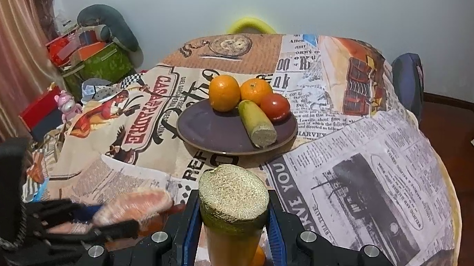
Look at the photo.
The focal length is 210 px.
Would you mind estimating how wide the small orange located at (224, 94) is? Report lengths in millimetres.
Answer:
55 millimetres
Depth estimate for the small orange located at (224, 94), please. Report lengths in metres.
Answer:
0.358 metres
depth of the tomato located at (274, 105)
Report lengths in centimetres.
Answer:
33.7 centimetres
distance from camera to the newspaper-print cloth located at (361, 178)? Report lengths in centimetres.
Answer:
24.6 centimetres
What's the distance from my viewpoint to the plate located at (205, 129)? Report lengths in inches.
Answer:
13.9 inches
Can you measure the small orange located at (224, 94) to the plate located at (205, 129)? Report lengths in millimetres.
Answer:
67 millimetres
